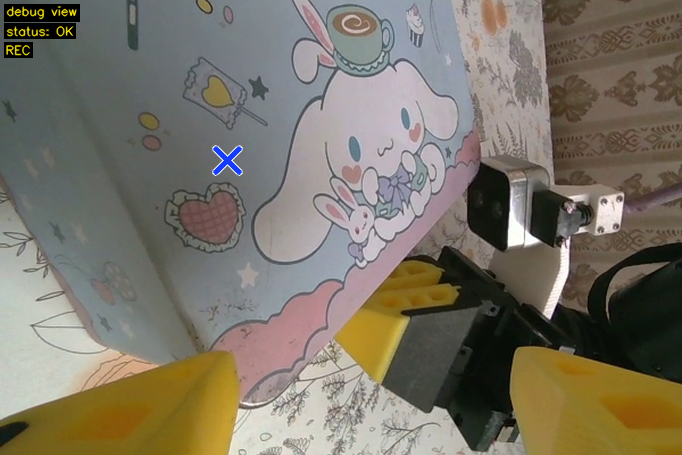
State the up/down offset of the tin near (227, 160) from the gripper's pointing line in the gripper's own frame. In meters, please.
up by 0.037m
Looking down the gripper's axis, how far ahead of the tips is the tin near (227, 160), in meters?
0.028m
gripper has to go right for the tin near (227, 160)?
no
